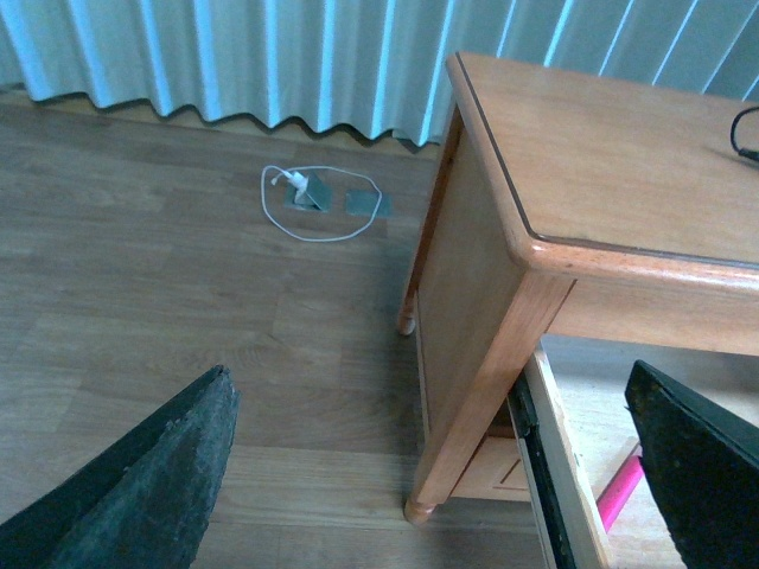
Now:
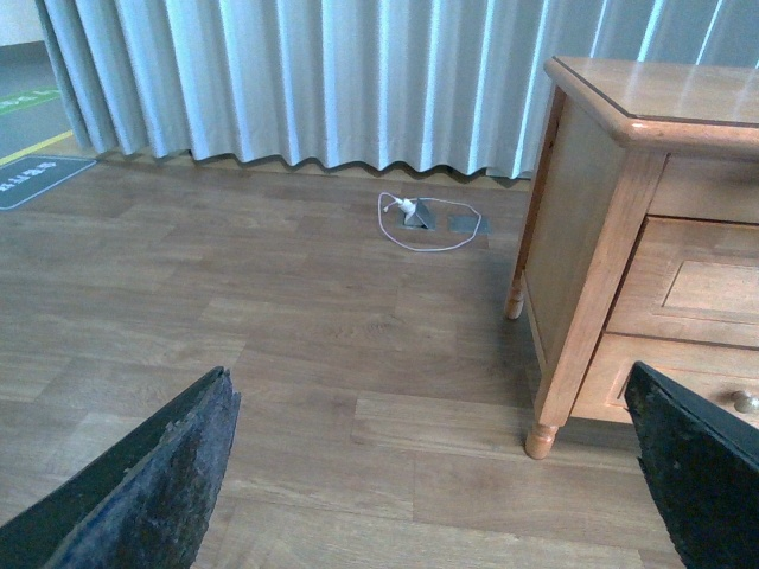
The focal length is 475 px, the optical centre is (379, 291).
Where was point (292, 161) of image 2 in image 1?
[162, 110]
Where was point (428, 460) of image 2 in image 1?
[295, 538]
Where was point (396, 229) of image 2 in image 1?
[284, 210]
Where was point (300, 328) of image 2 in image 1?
[154, 356]
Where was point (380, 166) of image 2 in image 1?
[270, 123]
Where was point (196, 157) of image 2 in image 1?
[33, 95]
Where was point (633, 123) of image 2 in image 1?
[535, 245]
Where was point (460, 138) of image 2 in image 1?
[363, 96]
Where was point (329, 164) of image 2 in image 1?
[209, 116]
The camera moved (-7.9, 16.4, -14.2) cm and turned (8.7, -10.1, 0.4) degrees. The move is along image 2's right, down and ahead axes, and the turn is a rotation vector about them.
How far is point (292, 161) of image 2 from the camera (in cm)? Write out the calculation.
Match in image 1: (162, 110)
Lens distortion: small
Without the rotation = (162, 110) rotated by (-8.7, 10.1, -0.4) degrees = (263, 198)
Parallax in y = 198 - 161 = 37 px
Pixels from centre = 198 - 291 = -93 px
Depth = (focal length * move down - pixels from centre * move ahead) / parallax = (475 * 16.4 - (-93) * (-14.2)) / 37 = (7790 - 1320.6) / 37 = 6469.4 / 37 = 174.8 cm
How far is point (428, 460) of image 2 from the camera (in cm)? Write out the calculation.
Match in image 1: (295, 538)
Lens distortion: small
Without the rotation = (295, 538) rotated by (-8.7, 10.1, -0.4) degrees = (378, 634)
Parallax in y = 634 - 460 = 174 px
Pixels from centre = 634 - 291 = 343 px
Depth = (focal length * move down - pixels from centre * move ahead) / parallax = (475 * 16.4 - 343 * (-14.2)) / 174 = (7790 - (-4870.6)) / 174 = 12660.6 / 174 = 72.8 cm
